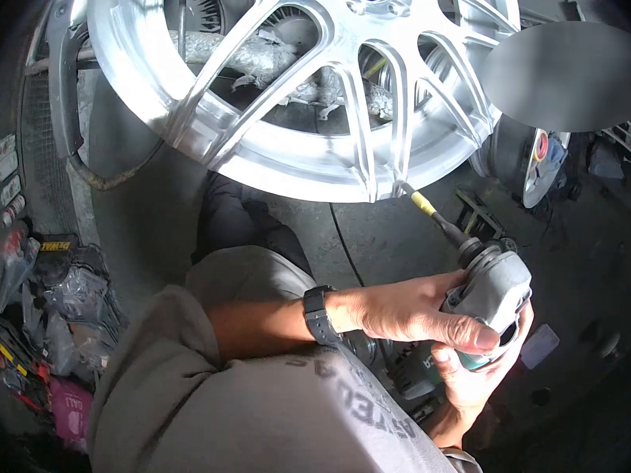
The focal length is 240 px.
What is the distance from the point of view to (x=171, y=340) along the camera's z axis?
0.207m

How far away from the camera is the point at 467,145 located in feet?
0.964

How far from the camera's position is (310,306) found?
231 mm

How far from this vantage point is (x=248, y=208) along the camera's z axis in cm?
63.5

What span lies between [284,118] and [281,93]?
88.8 cm

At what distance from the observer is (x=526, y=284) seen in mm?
132

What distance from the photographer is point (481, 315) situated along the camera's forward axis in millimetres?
146

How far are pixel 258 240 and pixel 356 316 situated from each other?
393 mm

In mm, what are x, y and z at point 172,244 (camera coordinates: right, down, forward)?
(-317, 16, 470)

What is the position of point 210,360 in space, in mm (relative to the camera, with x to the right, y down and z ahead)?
(-117, 136, 223)

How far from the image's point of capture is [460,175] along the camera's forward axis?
1.683 m

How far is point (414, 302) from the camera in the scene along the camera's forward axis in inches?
7.21

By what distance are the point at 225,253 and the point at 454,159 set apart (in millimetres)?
450

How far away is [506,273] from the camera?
134mm

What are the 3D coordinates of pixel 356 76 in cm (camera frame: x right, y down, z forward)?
(4.0, -16.4, 20.5)

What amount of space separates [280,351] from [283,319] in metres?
0.041
